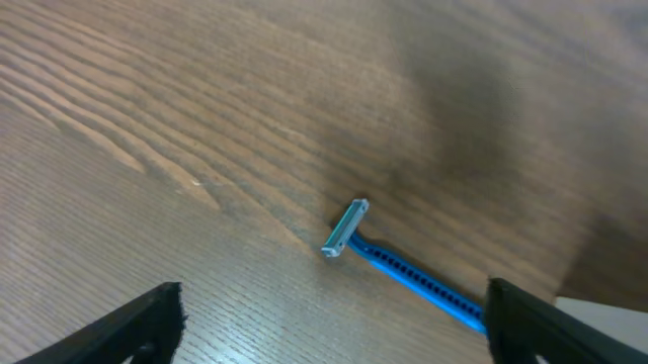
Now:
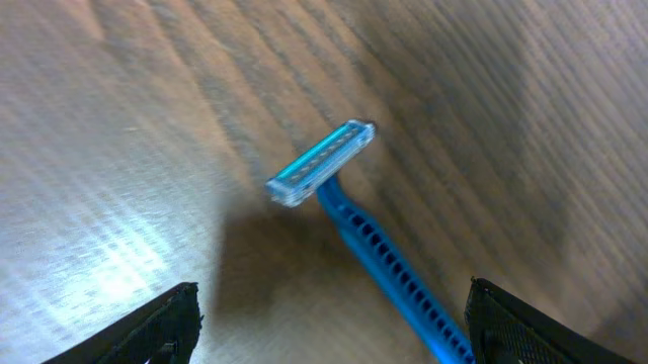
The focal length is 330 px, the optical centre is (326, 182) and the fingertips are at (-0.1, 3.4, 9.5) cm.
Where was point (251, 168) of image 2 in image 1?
[311, 245]
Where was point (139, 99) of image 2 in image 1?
[245, 231]
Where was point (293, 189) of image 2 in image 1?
[334, 248]
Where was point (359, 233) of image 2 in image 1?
[381, 259]
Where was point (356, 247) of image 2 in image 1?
[383, 268]
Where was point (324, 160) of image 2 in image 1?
[345, 227]
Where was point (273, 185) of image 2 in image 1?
[325, 249]
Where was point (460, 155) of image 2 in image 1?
[425, 194]
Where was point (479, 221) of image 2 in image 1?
[453, 228]
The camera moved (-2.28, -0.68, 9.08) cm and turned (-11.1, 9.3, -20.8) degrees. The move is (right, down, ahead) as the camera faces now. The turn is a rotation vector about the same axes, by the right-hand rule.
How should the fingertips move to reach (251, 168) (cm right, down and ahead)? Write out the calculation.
Match in image 1: (311, 245)
Lens distortion: small
With the camera's turn undone = (311, 245) rotated by (11.1, -9.3, 20.8) degrees = (248, 163)
Parallax in y = 163 − 168 = -5 px, too small to triangulate
Estimated depth ≈ 11.7 cm
Right of the camera = (x − centre x) × depth / focal length = (251 − 326) × 11.7 / 330 = -2.7 cm
Down from the camera = (y − centre y) × depth / focal length = (168 − 182) × 11.7 / 330 = -0.5 cm
Offset = (right, down, depth) − fingertips = (-2.7, -0.5, 11.7) − (-0.1, 3.4, 9.5) = (-2.6, -3.9, 2.2) cm
Between the fingers? no
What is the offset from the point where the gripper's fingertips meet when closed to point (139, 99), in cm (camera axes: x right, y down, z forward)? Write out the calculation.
Match in image 1: (245, 231)
Lens distortion: small
With the camera's turn undone = (245, 231) rotated by (11.1, -9.3, 20.8) degrees = (185, 125)
Parallax in x = 185 − 139 = 46 px
Pixels from centre = 185 − 326 = -141 px
Depth = (focal length × move right − pixels from centre × move ahead) / parallax = (330 × (-2.28) − (-141) × 9.08) / 46 = (-752.4 − (-1280.28)) / 46 = 527.88 / 46 = 11.5 cm
Right of the camera = (x − centre x) × depth / focal length = (139 − 326) × 11.5 / 330 = -6.5 cm
Down from the camera = (y − centre y) × depth / focal length = (99 − 182) × 11.5 / 330 = -2.9 cm
Offset = (right, down, depth) − fingertips = (-6.5, -2.9, 11.5) − (-0.1, 3.4, 9.5) = (-6.4, -6.3, 2.0) cm
Between the fingers? no
